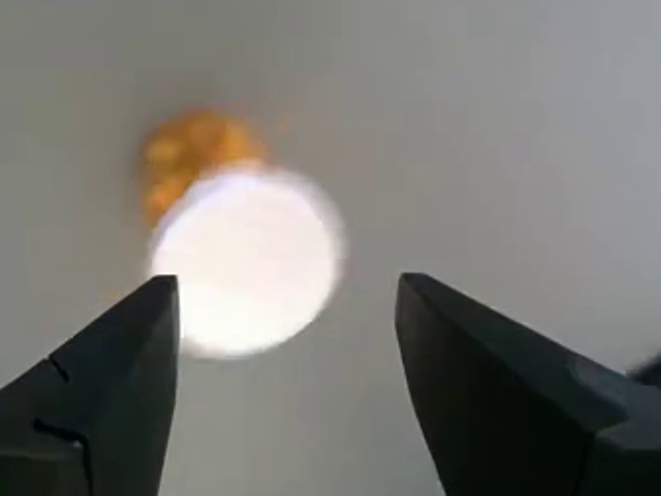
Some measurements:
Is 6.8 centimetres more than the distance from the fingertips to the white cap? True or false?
True.
